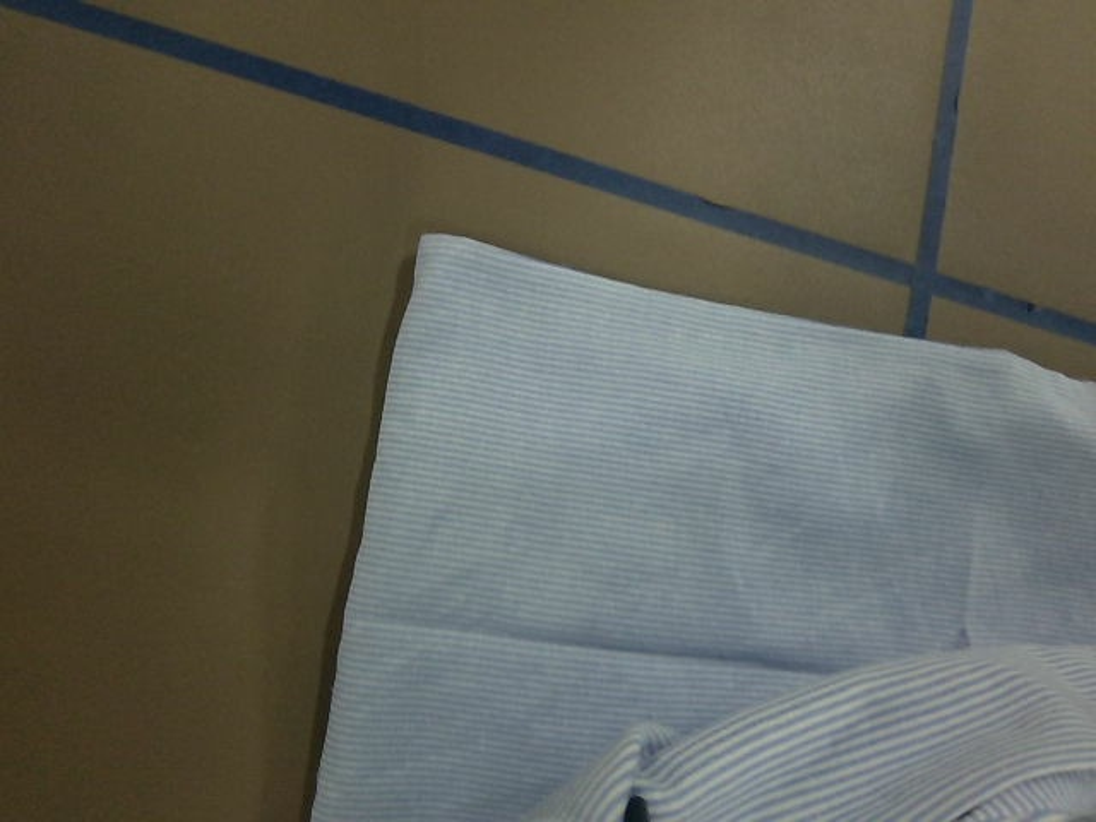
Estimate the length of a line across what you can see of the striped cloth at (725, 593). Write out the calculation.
True size ~ 24.0 cm
Endpoints: (366, 525), (1004, 646)
Size in the image = sqrt((1004 - 366)**2 + (646 - 525)**2) = 649 px
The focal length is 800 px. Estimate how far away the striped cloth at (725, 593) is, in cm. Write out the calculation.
Distance from the camera = focal length * true size / size in the image = 800 * 24.0 / 649 = 29.6 cm
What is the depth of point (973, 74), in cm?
34.4
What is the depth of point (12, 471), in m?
0.256
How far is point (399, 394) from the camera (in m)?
0.271
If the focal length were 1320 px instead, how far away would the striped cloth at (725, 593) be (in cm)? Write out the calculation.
Distance from the camera = focal length * true size / size in the image = 1320 * 24.0 / 649 = 48.8 cm
